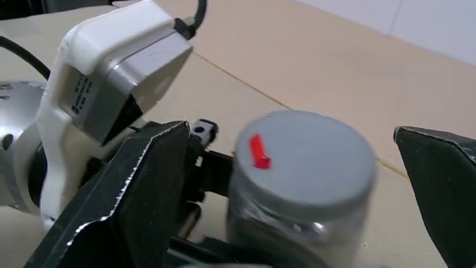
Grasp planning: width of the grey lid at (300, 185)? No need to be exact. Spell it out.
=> six centimetres
